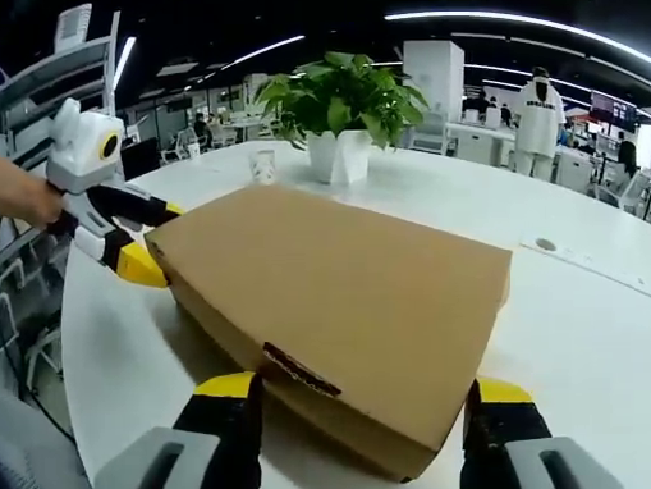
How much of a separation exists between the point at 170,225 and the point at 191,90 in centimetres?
723.0

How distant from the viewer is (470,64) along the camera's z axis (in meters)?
4.590

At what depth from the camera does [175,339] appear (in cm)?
22.9

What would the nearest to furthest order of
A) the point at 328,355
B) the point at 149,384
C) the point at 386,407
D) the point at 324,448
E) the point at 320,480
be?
the point at 386,407
the point at 328,355
the point at 320,480
the point at 324,448
the point at 149,384

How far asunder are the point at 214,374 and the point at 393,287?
0.556 feet

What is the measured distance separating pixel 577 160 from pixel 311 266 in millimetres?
3186

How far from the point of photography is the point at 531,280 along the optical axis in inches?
10.34

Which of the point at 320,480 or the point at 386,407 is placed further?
the point at 320,480

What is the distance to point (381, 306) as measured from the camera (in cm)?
11.8

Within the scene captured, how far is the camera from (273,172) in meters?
0.656

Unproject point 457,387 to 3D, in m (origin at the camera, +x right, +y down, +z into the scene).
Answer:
(0.045, 0.051, 0.078)

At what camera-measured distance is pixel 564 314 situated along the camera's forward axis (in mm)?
203

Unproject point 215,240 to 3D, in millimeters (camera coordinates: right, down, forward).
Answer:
(-82, -4, 189)

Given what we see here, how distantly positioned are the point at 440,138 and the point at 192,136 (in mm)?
4519

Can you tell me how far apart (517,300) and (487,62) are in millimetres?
6763

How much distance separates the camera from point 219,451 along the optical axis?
5.5cm

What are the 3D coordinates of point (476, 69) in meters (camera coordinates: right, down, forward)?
(3.459, -4.303, 4.756)

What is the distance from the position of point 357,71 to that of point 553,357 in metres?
0.573

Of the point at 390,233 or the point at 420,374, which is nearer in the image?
the point at 420,374

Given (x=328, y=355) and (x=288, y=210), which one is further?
(x=288, y=210)

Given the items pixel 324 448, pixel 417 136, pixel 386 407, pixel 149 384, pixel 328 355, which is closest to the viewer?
pixel 386 407

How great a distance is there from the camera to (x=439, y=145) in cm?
283.7

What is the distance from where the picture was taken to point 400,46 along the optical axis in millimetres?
4486
